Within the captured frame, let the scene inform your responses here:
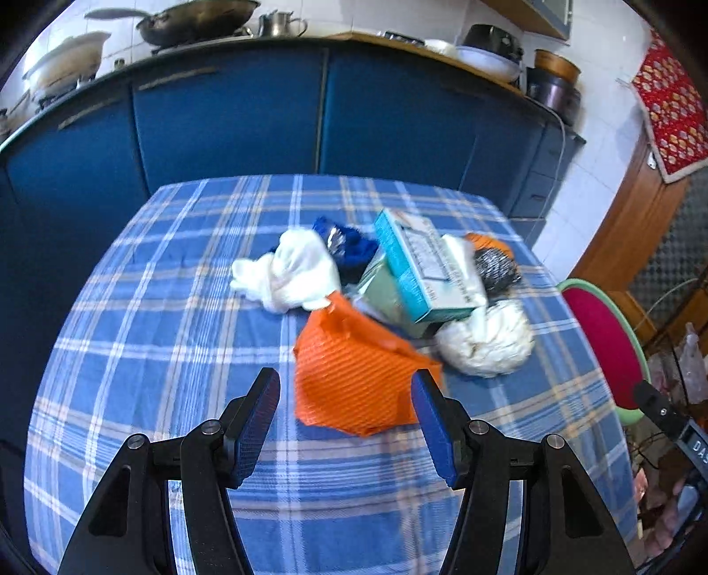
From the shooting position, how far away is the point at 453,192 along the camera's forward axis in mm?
405

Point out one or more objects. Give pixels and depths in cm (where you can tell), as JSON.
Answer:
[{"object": "blue checked tablecloth", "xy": [177, 310], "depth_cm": 19.9}, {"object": "teal box", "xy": [421, 266], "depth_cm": 17.6}, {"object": "white crumpled bag", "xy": [487, 336], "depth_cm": 15.9}, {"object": "blue wrapper", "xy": [350, 243], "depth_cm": 22.5}, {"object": "white cloth", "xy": [292, 274], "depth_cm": 19.3}, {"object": "orange mesh bag", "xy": [359, 381]}]

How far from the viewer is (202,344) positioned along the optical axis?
0.182m

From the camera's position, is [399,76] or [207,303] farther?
[399,76]

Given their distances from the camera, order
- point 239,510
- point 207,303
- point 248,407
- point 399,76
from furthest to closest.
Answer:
point 399,76, point 207,303, point 239,510, point 248,407

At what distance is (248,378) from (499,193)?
3.445 feet

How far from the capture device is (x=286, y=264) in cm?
19.1

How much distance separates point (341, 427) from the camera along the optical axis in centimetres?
12.8

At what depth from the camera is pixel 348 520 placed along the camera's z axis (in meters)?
0.115

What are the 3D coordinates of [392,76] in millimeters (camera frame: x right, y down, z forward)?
(98, -490, 437)

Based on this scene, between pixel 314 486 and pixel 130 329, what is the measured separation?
0.634 feet

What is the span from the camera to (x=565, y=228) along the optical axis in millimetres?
1038

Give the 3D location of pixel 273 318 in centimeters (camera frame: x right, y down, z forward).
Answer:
(-5.7, 1.3, 20.5)

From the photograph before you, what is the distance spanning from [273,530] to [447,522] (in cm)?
10.0

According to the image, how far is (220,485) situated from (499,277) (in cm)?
25.3

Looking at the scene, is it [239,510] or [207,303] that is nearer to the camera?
[239,510]

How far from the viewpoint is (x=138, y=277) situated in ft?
0.718

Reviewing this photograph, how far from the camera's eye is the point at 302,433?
5.91 inches
